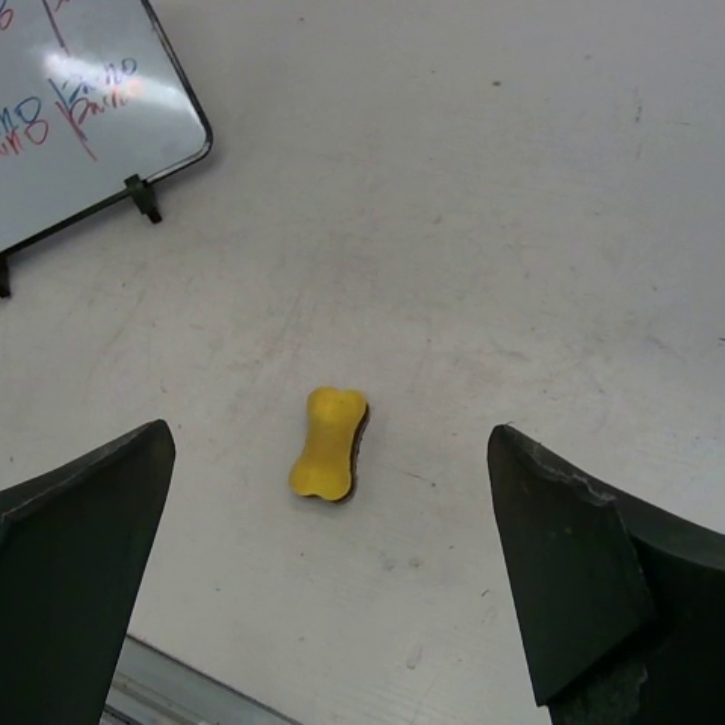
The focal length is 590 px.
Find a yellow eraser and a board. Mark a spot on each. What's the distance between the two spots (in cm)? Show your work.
Yellow eraser: at (325, 468), depth ~ 37.1 cm
Board: at (18, 109), depth ~ 46.7 cm
Offset across the image ~ 36.8 cm
Depth offset = 46.7 - 37.1 = 9.6 cm
Distance = sqrt(offset across the image**2 + depth offset**2) = sqrt(36.8**2 + 9.6**2) = 38.0 cm
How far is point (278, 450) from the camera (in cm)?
40.2
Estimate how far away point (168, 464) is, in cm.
14.9
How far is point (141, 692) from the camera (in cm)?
36.5
